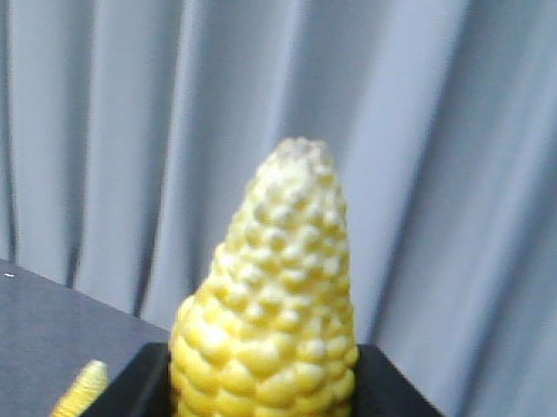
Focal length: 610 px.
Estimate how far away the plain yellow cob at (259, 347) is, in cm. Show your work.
True size ≈ 3.3 cm
Edge pixels: (169, 344), (357, 351)
Size in the image = sqrt((357 - 169)^2 + (351 - 344)^2) = 188 px
Depth = focal length * true size / size in the image = 610 * 3.3 / 188 = 10.7 cm
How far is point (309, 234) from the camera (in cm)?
9.9
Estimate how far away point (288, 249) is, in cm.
10.0
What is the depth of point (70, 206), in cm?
90.3
